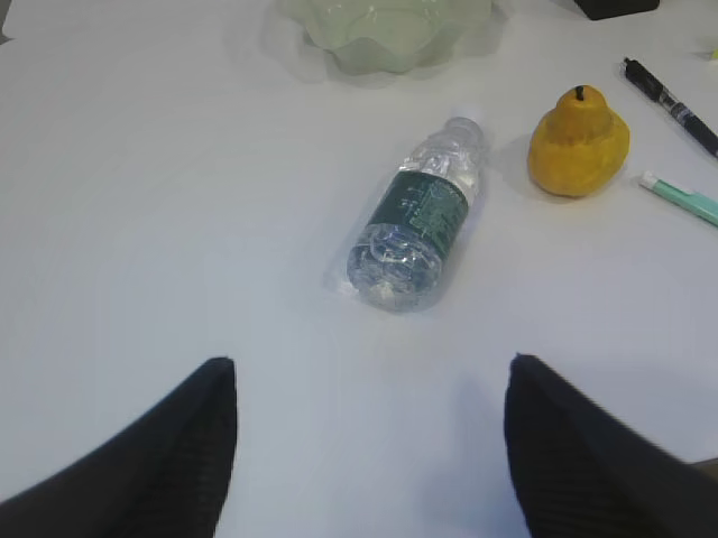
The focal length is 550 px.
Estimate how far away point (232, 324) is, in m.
0.384
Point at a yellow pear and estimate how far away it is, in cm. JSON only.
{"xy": [578, 145], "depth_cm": 38.6}
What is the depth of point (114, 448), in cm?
8.1
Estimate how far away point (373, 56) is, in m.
0.531
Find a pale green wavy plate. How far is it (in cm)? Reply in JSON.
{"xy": [381, 27], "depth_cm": 58.3}
